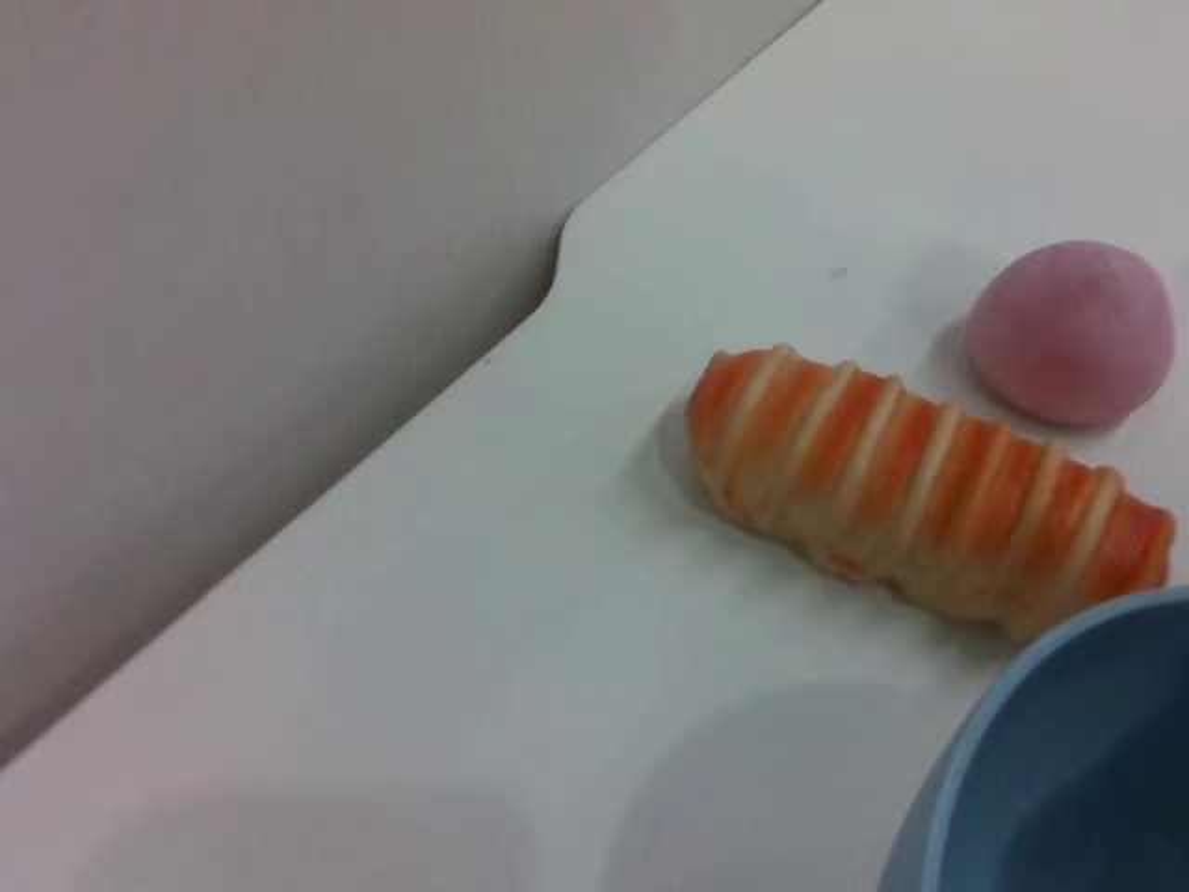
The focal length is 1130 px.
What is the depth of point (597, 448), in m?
0.373
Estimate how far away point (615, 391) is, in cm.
39.0
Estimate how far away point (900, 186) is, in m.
0.463
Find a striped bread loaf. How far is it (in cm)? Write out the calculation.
Pixel: (929, 487)
Edge pixels: (888, 586), (960, 410)
Apparent size = sqrt((960 - 888)**2 + (586 - 410)**2) = 190 px
Real size ~ 5.6 cm
Distance = focal length * real size / apparent size = 1130 * 5.6 / 190 = 33.3 cm
